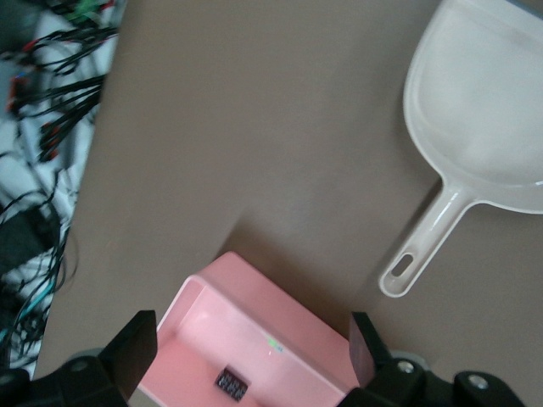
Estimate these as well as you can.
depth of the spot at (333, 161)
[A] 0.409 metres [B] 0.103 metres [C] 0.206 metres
[A]
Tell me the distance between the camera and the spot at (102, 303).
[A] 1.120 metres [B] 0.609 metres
[B]
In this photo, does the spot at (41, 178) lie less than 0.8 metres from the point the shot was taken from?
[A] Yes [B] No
[A]
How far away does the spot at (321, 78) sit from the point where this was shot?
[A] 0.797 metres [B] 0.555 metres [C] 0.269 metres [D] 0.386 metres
[D]
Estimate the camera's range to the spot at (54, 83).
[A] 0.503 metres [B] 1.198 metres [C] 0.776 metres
[A]
